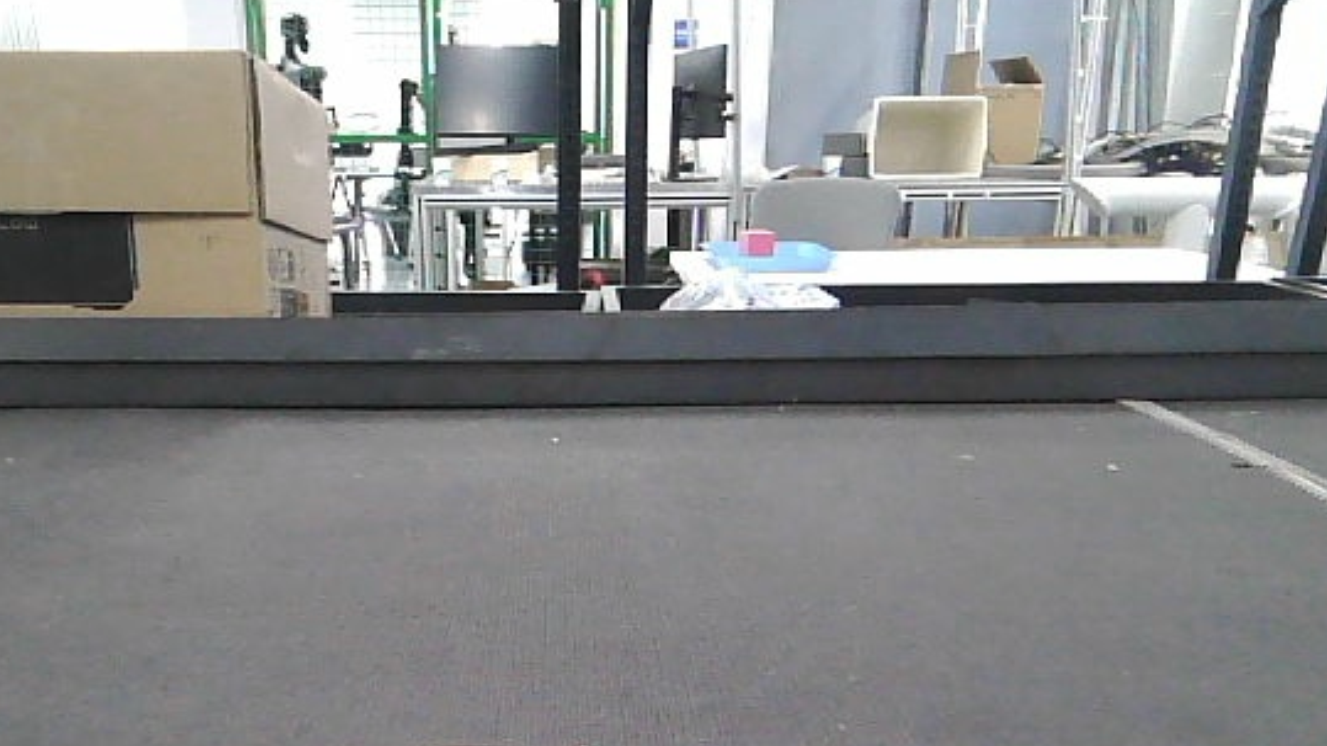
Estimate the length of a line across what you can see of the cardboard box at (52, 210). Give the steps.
Physical size ≈ 20.8 cm
Endpoints: (52, 52), (52, 313)
Apparent size = 313 - 52 = 261 px
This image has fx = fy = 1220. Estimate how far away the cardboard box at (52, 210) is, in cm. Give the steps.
Depth = focal length * physical size / apparent size = 1220 * 20.8 / 261 = 97.2 cm
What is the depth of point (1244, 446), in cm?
88.2
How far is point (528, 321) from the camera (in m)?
1.027
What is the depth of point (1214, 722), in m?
0.497
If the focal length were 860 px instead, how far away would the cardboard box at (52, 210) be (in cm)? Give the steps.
Depth = focal length * physical size / apparent size = 860 * 20.8 / 261 = 68.5 cm
